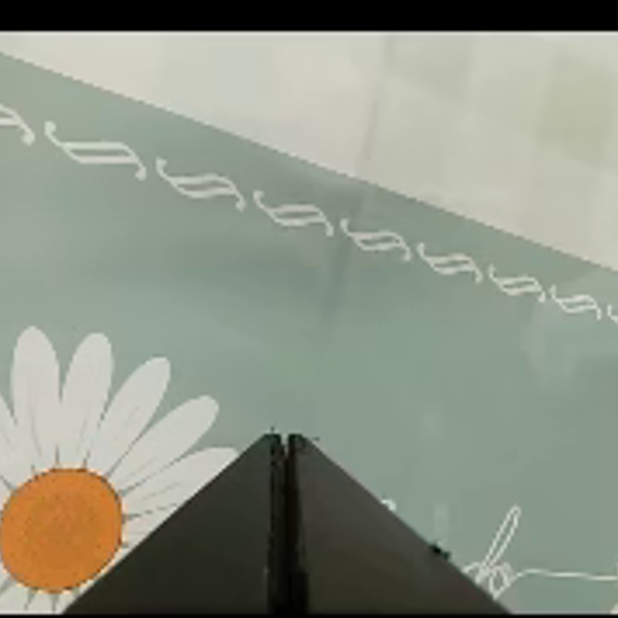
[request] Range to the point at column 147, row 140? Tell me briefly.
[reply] The depth is 25.8cm.
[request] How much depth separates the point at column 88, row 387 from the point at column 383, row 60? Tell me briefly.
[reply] Looks like 4.9cm.
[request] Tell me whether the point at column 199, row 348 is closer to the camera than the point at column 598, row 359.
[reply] yes
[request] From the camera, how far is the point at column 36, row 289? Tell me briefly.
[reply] It's 24.2cm away.
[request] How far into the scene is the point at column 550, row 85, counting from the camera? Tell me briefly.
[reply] 33.9cm.
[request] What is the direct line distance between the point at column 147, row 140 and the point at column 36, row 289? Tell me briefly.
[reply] It's about 5.7cm.
